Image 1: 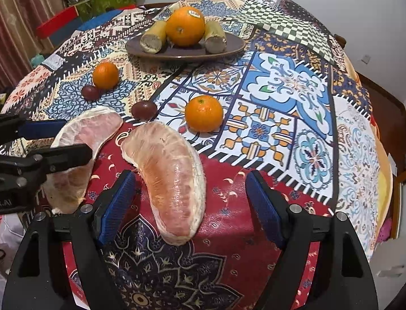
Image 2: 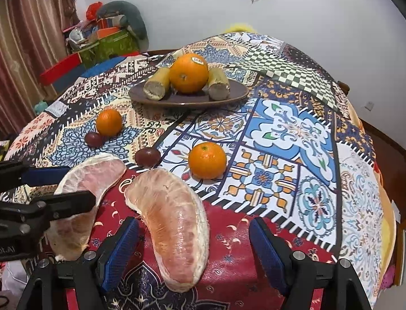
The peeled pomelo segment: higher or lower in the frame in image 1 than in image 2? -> higher
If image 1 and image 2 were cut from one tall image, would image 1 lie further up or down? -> down
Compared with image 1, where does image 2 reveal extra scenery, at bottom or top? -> top
